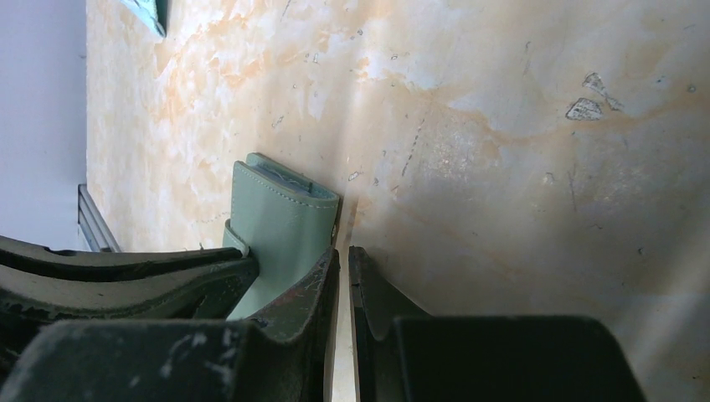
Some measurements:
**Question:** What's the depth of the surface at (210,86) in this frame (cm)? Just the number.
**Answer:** 24.4

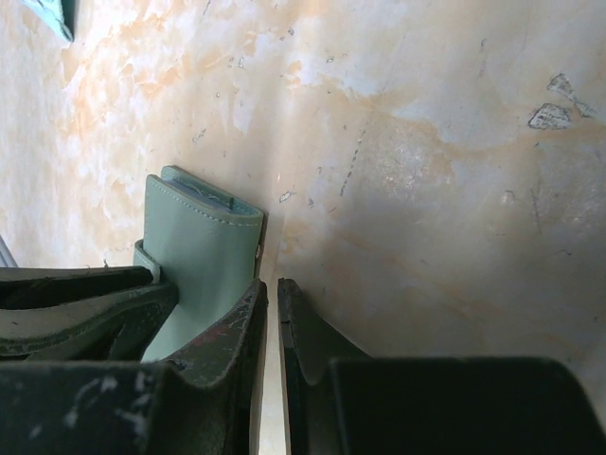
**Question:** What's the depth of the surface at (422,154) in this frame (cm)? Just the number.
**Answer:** 11.4

